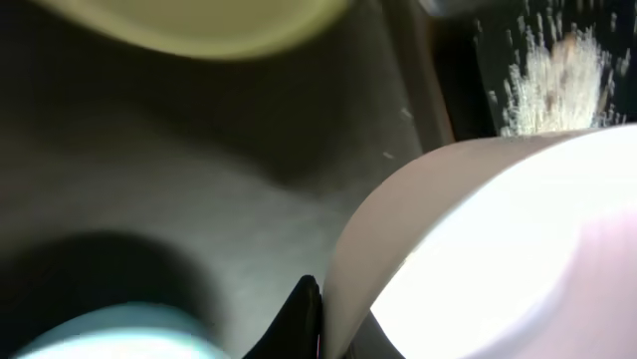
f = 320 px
Based on this photo, what's the distance between the white bowl @ (499, 239) and the spot at (538, 335), in centimeters? Roughly is fine.
Approx. 4 cm.

What's the depth of the spot at (27, 124) in this frame, in centimeters? Roughly is fine.
Approx. 14 cm.

Find the distance between the spot at (207, 201) and the spot at (141, 69). Use centimeters. Roughly is fine.
Approx. 7 cm.

Is the camera more than 5 cm away from the white bowl @ (499, 239)? Write 1 for yes and 0 for no.
1

